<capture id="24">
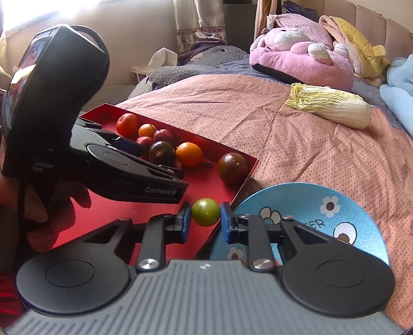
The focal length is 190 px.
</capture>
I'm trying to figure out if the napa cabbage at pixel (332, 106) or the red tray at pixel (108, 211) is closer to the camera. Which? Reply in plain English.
The red tray is nearer.
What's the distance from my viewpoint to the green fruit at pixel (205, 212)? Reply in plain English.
I'd estimate 13.3cm.
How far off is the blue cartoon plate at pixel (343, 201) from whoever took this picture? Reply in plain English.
The depth is 18.9cm.
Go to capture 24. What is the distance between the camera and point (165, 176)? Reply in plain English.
I'd say 14.9cm.
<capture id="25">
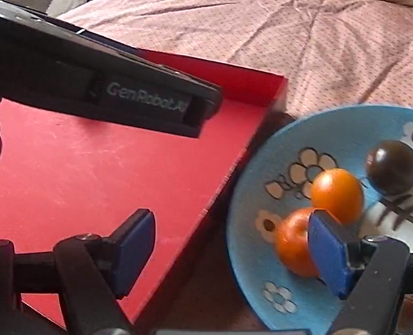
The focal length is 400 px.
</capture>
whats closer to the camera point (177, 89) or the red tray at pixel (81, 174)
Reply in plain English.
Point (177, 89).
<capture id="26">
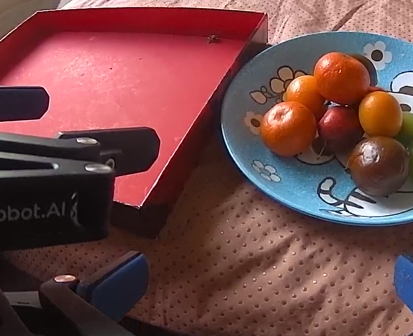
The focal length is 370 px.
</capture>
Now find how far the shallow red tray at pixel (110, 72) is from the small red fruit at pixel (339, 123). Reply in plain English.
Best guess: 23.9cm.
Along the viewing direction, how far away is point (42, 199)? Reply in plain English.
I'd estimate 8.5cm.
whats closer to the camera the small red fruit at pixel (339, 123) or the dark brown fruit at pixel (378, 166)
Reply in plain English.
I'd say the dark brown fruit.
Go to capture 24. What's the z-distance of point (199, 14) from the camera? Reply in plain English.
I'd say 117.5cm.
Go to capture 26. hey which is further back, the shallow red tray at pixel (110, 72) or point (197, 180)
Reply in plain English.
The shallow red tray at pixel (110, 72) is farther.
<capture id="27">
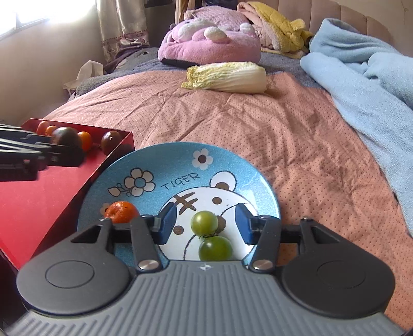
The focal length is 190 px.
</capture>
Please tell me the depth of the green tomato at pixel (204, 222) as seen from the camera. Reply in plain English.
About 17.1cm.
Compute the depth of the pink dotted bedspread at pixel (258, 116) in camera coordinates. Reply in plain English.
34.2cm.
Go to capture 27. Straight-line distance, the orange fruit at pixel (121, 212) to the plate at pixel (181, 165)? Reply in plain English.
Roughly 10.7cm.
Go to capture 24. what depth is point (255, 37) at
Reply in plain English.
The depth is 118.3cm.
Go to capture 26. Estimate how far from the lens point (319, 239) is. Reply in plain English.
Close to 21.2cm.
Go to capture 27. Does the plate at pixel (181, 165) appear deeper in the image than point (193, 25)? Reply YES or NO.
NO.
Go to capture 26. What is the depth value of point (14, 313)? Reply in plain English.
The camera is 7.2cm from point (14, 313).
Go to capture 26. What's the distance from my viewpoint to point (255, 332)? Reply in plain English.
19.5cm from the camera.
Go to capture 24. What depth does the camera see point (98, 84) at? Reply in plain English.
Depth: 7.7cm.
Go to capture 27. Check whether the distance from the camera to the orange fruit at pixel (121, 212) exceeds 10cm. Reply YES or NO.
YES.
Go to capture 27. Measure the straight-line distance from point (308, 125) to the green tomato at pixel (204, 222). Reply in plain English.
Estimated: 28.8cm.
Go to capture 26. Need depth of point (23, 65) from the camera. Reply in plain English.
Somewhere near 43.1cm.
